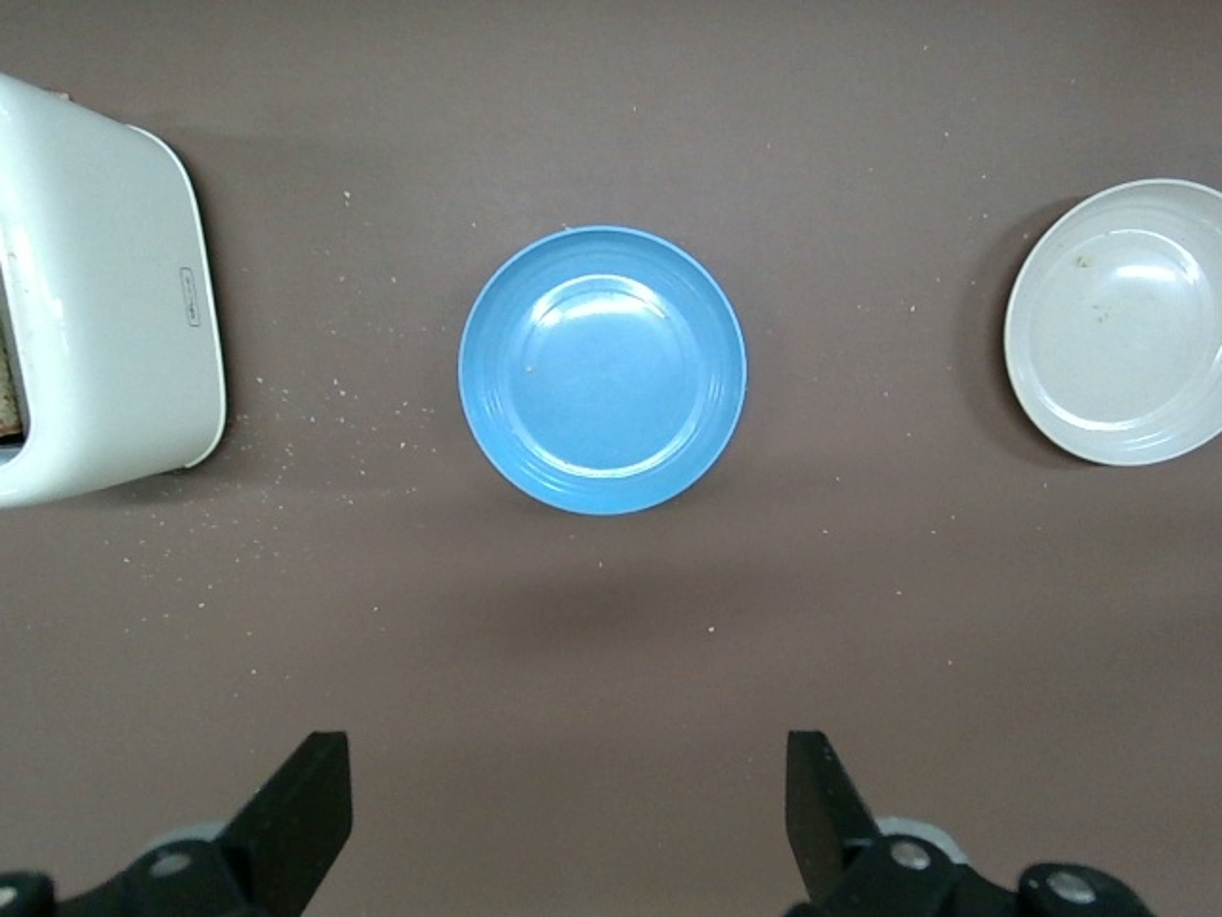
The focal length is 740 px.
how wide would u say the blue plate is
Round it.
20cm
